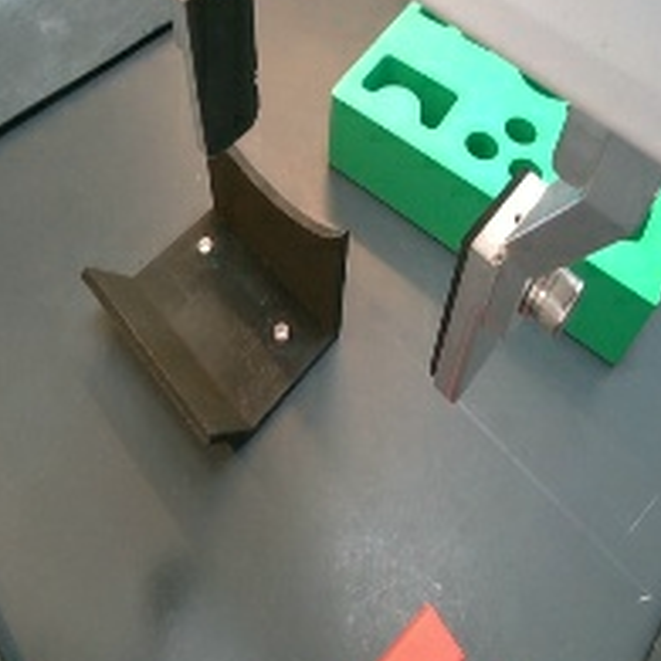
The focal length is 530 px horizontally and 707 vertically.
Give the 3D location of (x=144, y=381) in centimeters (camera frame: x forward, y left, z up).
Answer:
(32.3, 11.6, -2.4)

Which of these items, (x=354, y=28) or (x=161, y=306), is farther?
(x=354, y=28)

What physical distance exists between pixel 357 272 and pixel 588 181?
27.4 cm

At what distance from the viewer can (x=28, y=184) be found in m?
0.390

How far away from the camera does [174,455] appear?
30.3 centimetres

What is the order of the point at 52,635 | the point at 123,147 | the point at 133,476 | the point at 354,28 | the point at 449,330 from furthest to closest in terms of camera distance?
the point at 354,28
the point at 123,147
the point at 133,476
the point at 52,635
the point at 449,330

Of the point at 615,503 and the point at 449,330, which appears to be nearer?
the point at 449,330

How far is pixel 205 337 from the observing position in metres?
0.331

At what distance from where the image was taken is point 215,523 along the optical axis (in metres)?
0.287

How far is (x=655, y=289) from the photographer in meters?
0.310

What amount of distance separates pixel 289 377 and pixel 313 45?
26.9 centimetres

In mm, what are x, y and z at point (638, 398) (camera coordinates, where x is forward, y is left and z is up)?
(336, -192, -32)

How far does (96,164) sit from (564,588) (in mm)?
384

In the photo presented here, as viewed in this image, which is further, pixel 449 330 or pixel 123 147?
pixel 123 147

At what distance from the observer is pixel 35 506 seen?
0.285 metres

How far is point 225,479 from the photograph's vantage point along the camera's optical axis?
299 mm

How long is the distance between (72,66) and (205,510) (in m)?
0.317

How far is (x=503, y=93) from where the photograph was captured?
0.383m

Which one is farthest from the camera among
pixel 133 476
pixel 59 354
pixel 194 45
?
pixel 59 354

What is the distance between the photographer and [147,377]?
1.064 ft

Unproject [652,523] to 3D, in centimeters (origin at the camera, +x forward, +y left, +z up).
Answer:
(30.1, -17.9, -8.1)

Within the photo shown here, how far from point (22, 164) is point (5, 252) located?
6.8 cm

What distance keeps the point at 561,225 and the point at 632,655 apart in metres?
0.245
